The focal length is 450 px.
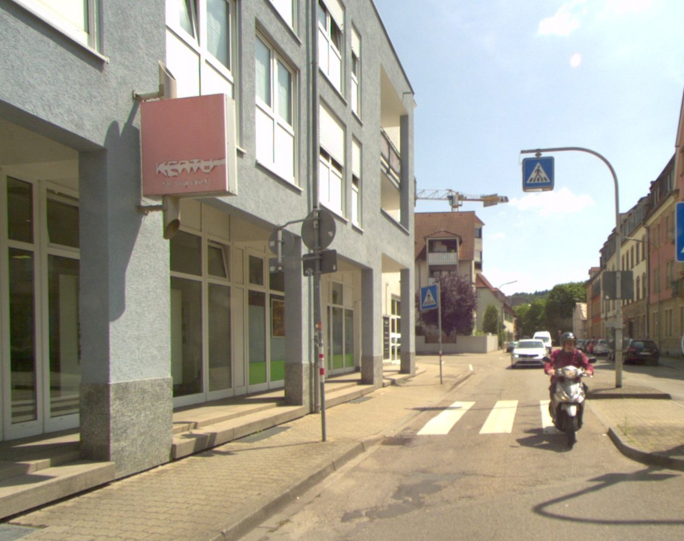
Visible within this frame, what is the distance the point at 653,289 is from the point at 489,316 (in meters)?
25.7

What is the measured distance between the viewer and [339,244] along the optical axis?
1070 centimetres

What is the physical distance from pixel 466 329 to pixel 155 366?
38.1m

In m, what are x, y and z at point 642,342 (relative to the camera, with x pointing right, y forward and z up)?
(15.76, 20.71, -3.59)

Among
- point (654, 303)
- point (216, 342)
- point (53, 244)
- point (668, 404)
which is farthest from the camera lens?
point (654, 303)

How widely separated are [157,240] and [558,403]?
18.4 ft

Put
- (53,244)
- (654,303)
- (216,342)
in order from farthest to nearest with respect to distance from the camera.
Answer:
(654,303), (53,244), (216,342)

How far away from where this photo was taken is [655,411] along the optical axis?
6438mm

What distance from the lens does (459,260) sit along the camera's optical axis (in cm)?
4661

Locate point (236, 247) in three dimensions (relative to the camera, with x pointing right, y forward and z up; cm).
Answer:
(-190, 968, 38)

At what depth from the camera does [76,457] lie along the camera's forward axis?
18.2 feet

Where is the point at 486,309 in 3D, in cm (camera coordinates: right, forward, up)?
(1876, 5635, -491)

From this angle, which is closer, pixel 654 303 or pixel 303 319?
pixel 303 319

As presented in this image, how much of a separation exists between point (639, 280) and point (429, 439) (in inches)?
1454

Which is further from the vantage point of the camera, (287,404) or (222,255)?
(222,255)

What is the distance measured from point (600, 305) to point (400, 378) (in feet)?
173

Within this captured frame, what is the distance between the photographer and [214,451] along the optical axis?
6.26 m

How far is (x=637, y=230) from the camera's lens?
36041 millimetres

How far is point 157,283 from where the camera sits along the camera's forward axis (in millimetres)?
5859

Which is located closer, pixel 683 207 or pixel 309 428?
pixel 683 207

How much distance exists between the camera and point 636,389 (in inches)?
349

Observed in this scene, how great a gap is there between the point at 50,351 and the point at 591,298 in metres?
75.0

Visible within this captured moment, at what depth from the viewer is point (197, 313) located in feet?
32.6
